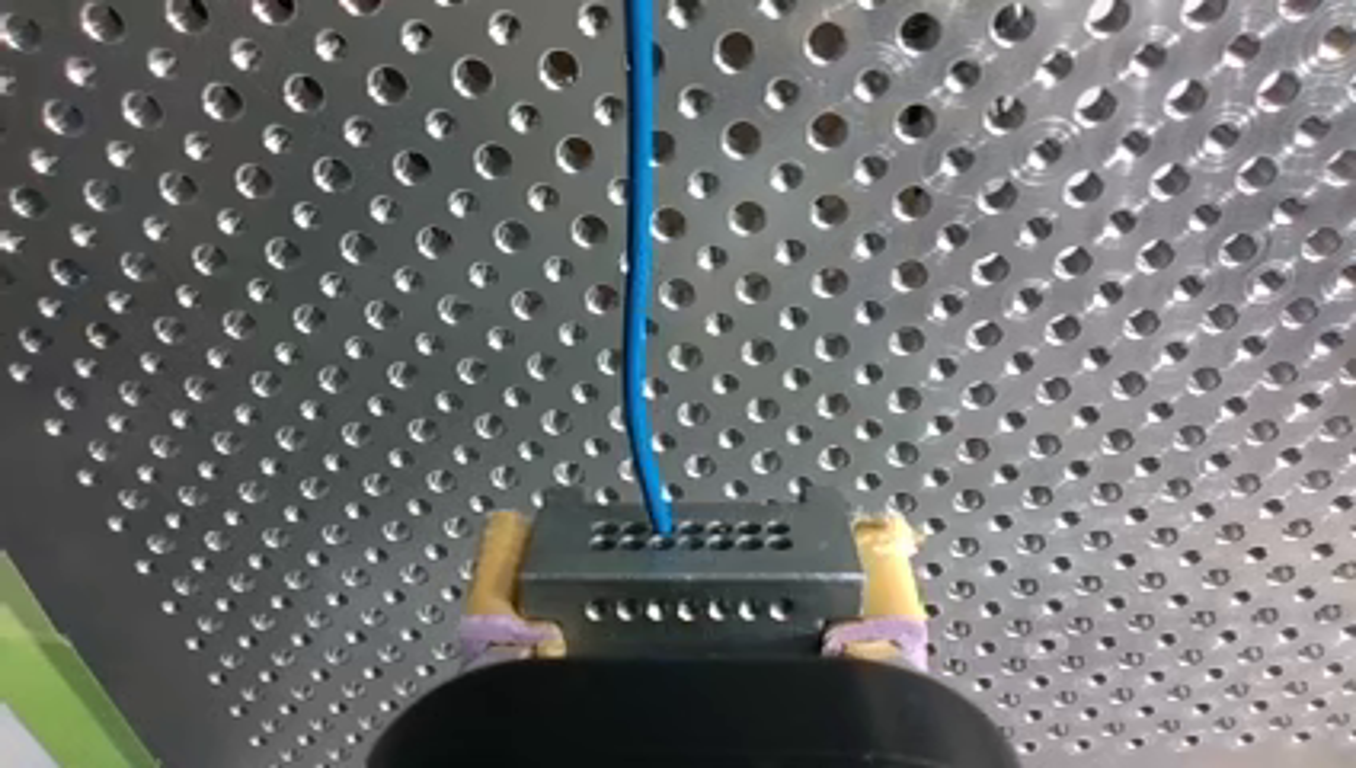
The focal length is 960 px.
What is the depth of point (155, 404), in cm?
28.2
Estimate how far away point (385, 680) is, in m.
0.358
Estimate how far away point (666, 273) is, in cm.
24.9
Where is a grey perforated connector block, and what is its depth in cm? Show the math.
Position in the image: (730, 587)
Opposite edges: (522, 572), (861, 572)
Size in pixels = 861 - 522 = 339 px
Real size ≈ 3.9 cm
Depth = focal length · real size / size in pixels = 960 · 3.9 / 339 = 11.0 cm
